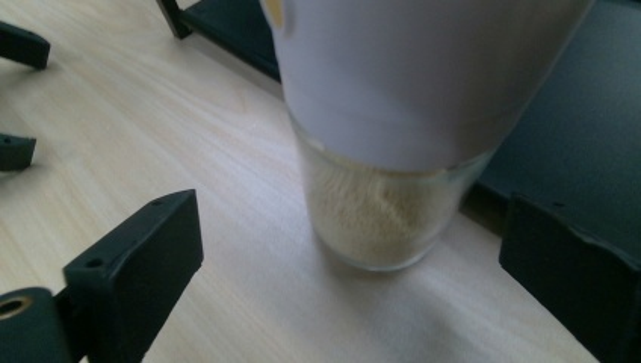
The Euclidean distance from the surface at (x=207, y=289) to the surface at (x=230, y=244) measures 2.1 centimeters.
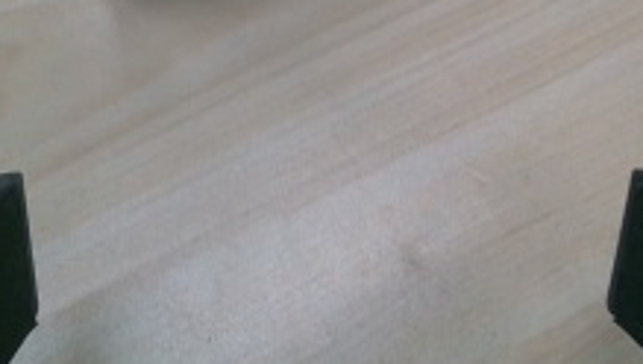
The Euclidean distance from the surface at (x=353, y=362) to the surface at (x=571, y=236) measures 5.0 centimeters.
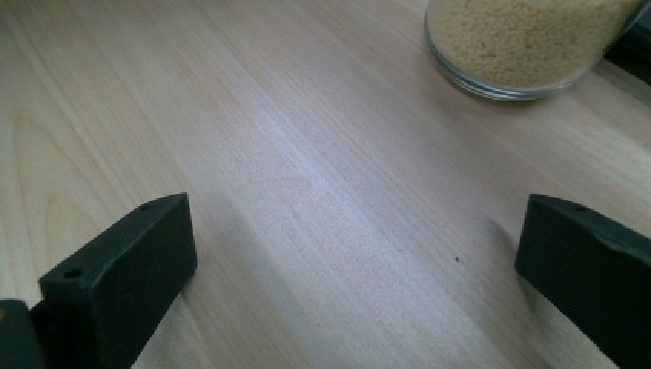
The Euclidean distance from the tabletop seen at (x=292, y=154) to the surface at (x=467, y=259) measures 8.6 centimeters.
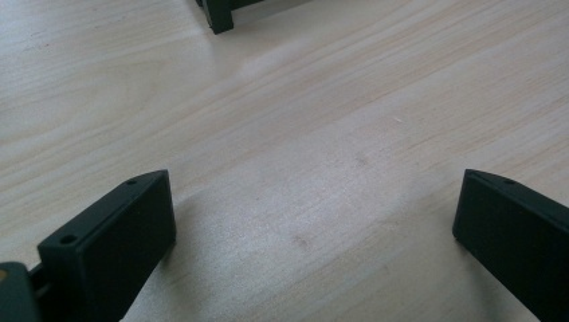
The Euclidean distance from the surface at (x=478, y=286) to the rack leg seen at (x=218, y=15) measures 17.8 centimeters.
